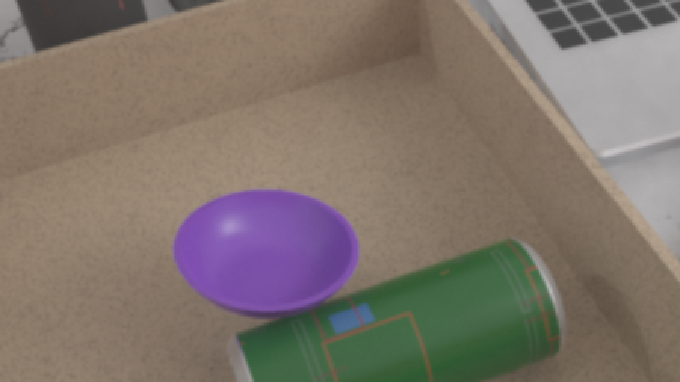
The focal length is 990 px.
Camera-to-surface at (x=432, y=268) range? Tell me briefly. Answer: It's 41.9cm away.
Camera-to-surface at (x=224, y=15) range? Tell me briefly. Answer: It's 52.2cm away.
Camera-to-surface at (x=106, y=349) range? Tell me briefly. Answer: It's 46.4cm away.
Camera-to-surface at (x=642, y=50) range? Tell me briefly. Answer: It's 56.1cm away.
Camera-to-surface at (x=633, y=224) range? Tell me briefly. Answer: It's 39.6cm away.
